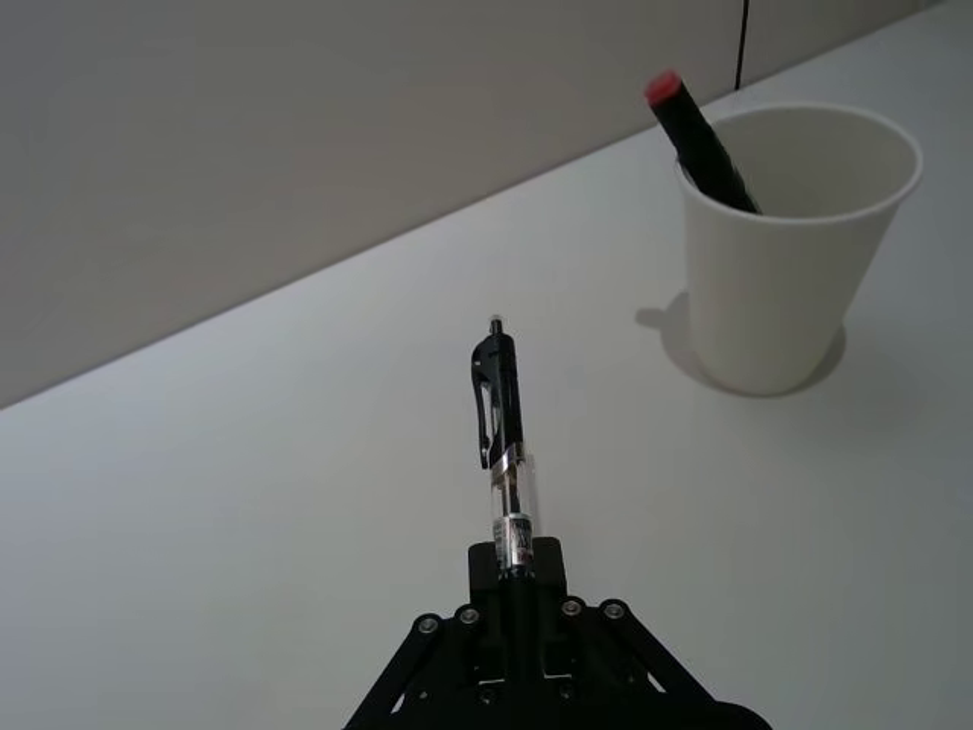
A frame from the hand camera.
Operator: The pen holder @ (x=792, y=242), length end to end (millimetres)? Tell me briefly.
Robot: Lengthwise, the pen holder @ (x=792, y=242) comes in at around 136 mm.
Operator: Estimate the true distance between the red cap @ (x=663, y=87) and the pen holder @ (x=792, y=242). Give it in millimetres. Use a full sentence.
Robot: The segment joining the red cap @ (x=663, y=87) and the pen holder @ (x=792, y=242) has a length of 86 mm.
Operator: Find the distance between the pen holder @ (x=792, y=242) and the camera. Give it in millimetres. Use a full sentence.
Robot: The camera is separated from the pen holder @ (x=792, y=242) by 243 mm.
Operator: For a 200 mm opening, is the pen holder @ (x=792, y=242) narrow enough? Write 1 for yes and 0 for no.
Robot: 1
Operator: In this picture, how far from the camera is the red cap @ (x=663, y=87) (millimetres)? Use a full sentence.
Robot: The red cap @ (x=663, y=87) lies at roughly 256 mm from the camera.
